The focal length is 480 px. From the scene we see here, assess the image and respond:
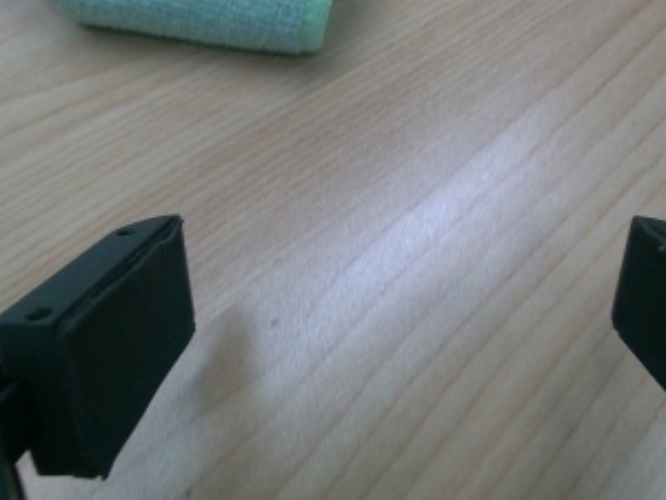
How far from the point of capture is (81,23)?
6.07 inches

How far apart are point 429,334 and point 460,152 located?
0.054m

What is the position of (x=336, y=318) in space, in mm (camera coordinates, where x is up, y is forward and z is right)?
(-17, 118, 1)

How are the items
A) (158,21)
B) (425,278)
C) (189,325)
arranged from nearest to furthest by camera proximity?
(189,325), (425,278), (158,21)

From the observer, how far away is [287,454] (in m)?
0.107

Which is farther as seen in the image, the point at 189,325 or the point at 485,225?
the point at 485,225

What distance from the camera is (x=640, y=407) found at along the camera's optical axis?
4.19 inches

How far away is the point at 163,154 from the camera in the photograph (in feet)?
0.456

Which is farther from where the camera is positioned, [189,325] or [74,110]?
[74,110]

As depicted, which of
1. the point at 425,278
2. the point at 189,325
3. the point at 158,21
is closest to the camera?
the point at 189,325

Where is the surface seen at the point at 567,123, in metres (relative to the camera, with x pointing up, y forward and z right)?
(0.038, 0.139, 0.070)

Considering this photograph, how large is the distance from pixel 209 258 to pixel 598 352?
0.325 feet

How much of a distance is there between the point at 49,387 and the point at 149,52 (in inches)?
4.79

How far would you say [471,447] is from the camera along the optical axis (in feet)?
0.345

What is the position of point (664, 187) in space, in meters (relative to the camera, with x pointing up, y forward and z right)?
(0.018, 0.129, 0.094)

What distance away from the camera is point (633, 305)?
87 millimetres

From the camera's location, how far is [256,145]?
13.9 centimetres

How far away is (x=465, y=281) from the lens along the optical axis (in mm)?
121

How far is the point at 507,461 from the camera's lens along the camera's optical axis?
0.104 m

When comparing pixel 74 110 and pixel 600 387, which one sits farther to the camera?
pixel 74 110

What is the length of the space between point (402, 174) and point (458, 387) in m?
0.059

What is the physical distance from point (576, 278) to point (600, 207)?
0.93 inches

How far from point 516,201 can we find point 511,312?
32 mm
